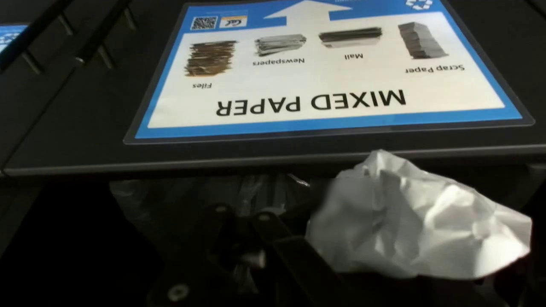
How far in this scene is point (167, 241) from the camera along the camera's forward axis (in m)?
0.378

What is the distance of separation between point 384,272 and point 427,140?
0.139m

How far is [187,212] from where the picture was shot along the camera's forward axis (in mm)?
394

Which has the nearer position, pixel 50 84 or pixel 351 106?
pixel 351 106

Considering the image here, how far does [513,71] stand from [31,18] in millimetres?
531

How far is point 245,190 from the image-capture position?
59.7 centimetres

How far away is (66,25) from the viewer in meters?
0.361

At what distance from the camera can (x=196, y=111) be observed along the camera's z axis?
0.836ft

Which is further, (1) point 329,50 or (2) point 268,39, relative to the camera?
(2) point 268,39

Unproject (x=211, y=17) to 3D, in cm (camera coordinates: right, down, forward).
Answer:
(-7.1, -15.7, 35.6)

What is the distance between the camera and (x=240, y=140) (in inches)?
9.08

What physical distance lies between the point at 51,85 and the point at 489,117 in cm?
37.5

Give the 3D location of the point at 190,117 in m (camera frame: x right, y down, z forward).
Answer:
(-0.067, -0.031, 0.251)

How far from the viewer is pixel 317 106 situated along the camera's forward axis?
9.66 inches

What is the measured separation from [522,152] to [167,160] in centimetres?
24.1

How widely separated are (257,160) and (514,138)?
0.174m

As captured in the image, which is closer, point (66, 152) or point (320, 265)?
point (320, 265)

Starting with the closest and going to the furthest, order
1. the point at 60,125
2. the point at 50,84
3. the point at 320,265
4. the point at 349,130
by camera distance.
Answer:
the point at 320,265, the point at 349,130, the point at 60,125, the point at 50,84

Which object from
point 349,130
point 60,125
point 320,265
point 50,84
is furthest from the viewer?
point 50,84

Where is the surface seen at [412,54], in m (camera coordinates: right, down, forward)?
(0.122, -0.090, 0.277)

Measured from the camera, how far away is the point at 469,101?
0.766 feet

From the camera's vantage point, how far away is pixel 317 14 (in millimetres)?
338

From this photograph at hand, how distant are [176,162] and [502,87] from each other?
0.828 feet
